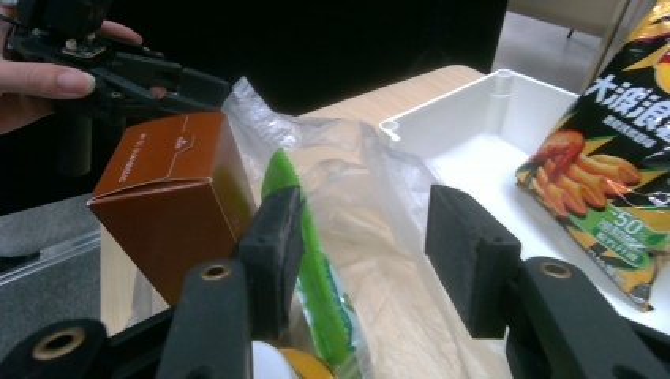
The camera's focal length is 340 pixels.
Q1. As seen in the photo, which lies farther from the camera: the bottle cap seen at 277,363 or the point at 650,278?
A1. The point at 650,278.

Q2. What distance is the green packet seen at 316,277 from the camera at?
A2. 5.5in.

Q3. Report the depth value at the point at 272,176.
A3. 7.8in.

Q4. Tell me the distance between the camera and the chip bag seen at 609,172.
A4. 10.2in.

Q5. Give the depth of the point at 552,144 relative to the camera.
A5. 12.2in.

